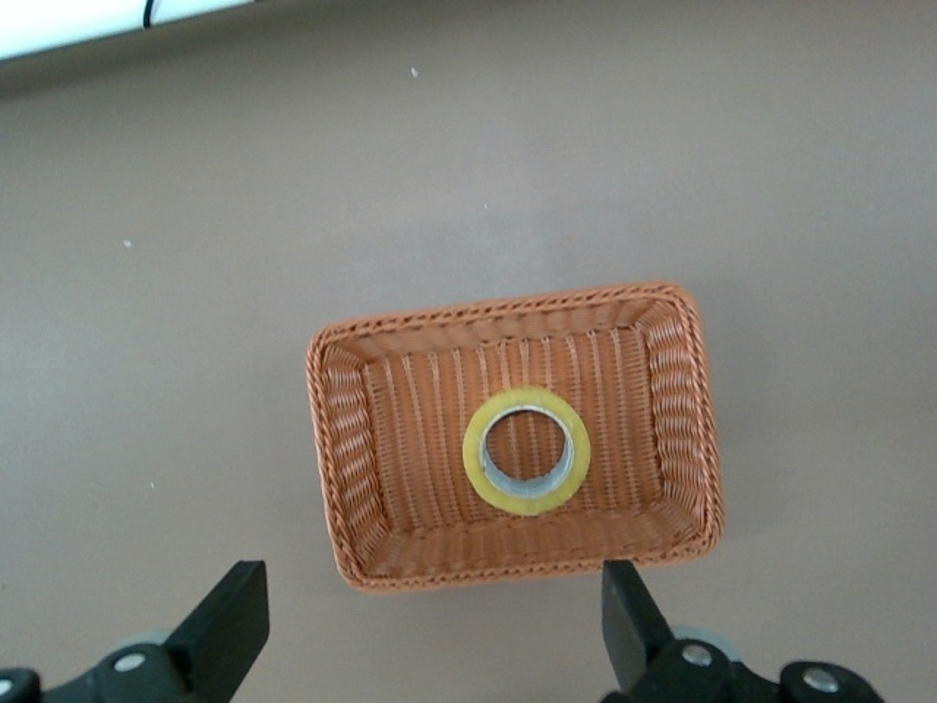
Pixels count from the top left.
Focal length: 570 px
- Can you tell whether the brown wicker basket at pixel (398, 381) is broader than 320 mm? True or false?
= false
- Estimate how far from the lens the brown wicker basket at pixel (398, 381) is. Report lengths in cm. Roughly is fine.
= 55
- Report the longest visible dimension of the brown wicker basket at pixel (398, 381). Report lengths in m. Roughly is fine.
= 0.34
